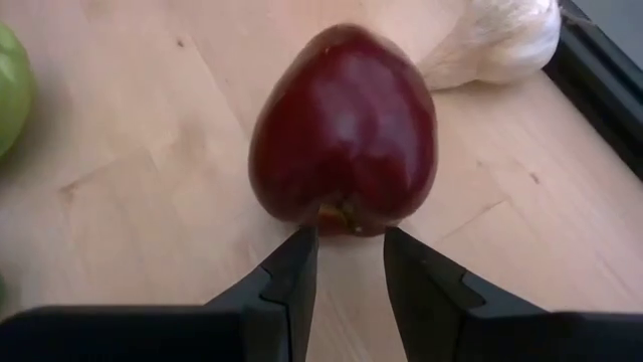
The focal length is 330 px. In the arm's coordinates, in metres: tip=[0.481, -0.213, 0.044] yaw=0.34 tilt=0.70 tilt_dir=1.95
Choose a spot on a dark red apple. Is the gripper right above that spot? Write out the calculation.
Dark red apple: at (343, 131)
Where the gripper would land: (350, 254)
Offset right in the picture ≈ -0.005 m
Offset up in the picture ≈ 0.029 m
Picture right, in the arm's axes = (cos(yaw), sin(yaw)) = (cos(0.34), sin(0.34)) = (0.943, 0.333)
Picture up, in the arm's axes = (-sin(yaw), cos(yaw)) = (-0.333, 0.943)
Move = offset right × picture right + offset up × picture up = -0.005 × (0.943, 0.333) + 0.029 × (-0.333, 0.943) = (-0.014, 0.026) m
Goal = tip + move = (0.481, -0.213) + (-0.014, 0.026) = (0.467, -0.187) m
Distance to move = √((-0.014)² + 0.026²) = 0.030 m
Lined up (within 0.02 m)? 0.030 ≥ 0.02, so no
